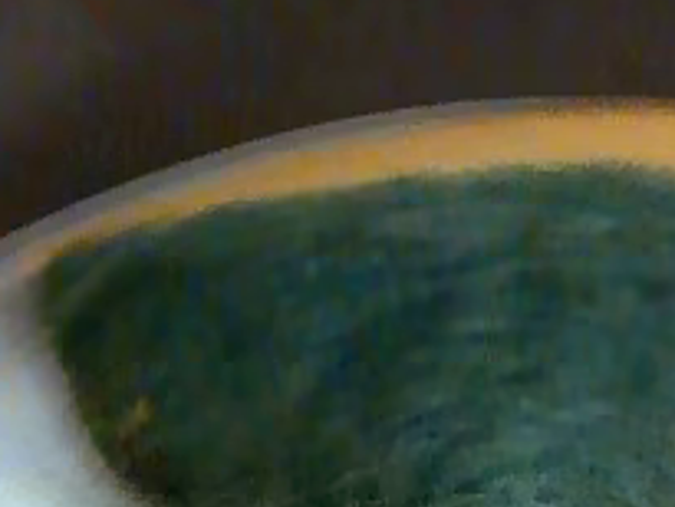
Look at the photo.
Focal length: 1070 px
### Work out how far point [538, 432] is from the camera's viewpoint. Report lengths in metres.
~0.081 metres

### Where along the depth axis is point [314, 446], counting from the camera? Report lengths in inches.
~3.1 inches

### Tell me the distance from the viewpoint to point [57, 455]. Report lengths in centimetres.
~8.9 centimetres

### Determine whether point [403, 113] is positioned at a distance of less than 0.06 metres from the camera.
no

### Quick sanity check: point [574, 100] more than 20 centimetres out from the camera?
no

